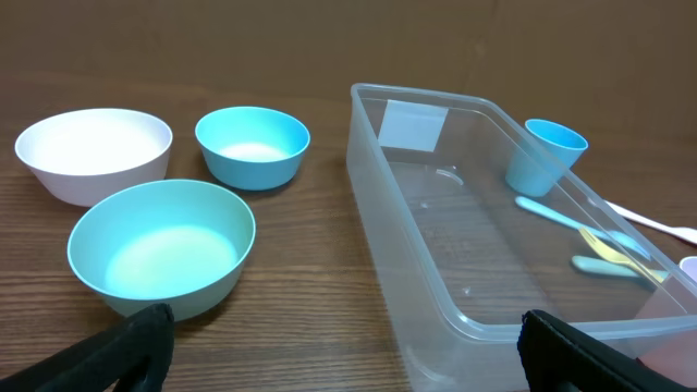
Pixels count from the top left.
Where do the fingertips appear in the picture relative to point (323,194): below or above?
below
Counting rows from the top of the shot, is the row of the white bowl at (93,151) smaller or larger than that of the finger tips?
smaller
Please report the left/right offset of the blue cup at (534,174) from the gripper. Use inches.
right: 7.3in
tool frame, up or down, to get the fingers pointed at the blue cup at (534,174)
down
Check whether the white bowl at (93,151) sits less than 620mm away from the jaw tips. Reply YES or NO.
YES
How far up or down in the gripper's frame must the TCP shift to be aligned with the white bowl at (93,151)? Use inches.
down: 1.7in
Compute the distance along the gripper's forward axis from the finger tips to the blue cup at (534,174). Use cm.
25.8cm
